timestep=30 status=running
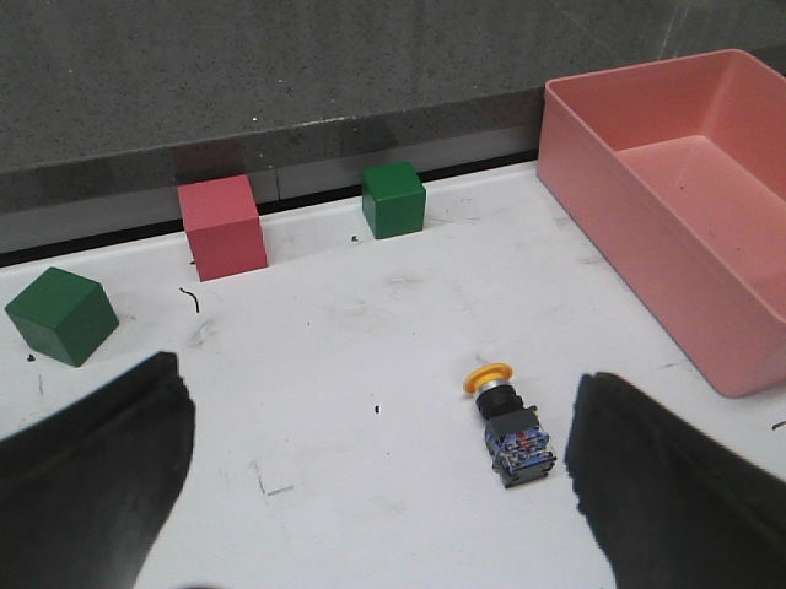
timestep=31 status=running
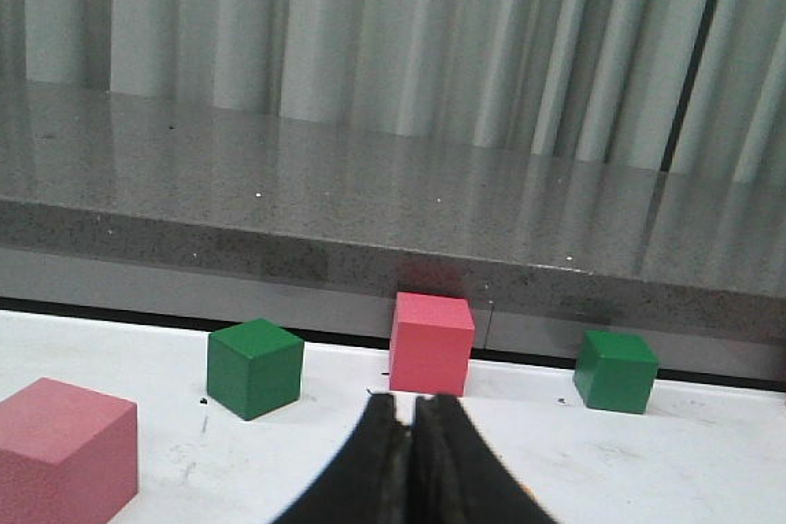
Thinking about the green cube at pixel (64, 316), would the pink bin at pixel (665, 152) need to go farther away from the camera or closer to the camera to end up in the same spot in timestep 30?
closer
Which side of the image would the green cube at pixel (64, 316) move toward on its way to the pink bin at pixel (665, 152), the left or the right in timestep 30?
right
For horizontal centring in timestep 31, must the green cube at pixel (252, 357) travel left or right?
right
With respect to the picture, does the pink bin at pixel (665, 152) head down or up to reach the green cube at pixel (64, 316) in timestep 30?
down
